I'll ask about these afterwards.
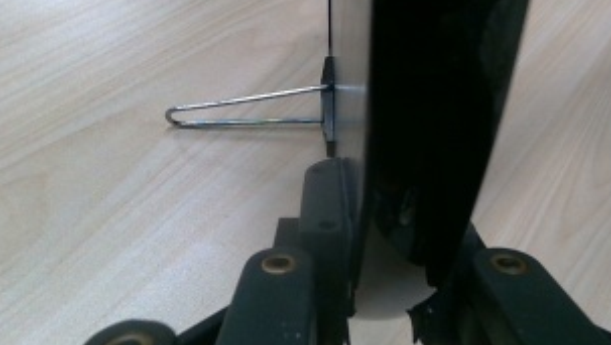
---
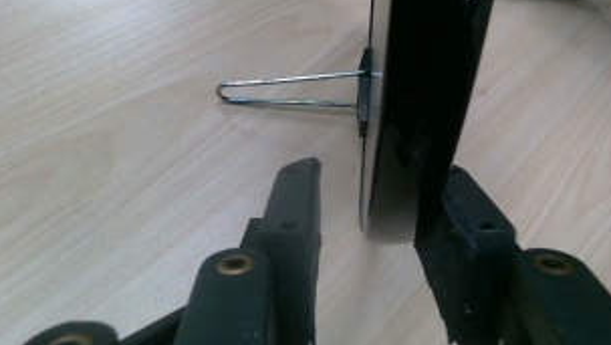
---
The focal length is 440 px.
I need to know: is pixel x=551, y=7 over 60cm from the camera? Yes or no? no
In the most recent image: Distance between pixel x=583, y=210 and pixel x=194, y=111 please about 20.2cm
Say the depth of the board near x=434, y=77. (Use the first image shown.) about 4.7cm
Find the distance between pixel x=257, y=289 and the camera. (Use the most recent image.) about 6.4cm
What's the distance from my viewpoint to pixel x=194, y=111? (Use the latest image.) about 21.5cm
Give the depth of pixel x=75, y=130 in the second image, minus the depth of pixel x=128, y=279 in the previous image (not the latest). 3.6cm
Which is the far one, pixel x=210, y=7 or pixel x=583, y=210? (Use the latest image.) pixel x=210, y=7
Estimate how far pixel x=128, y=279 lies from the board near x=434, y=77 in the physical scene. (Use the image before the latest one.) about 15.3cm
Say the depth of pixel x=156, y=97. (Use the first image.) about 20.6cm
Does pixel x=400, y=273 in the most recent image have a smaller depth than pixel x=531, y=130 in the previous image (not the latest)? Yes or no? yes
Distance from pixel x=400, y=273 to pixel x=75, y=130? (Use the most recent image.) about 15.9cm
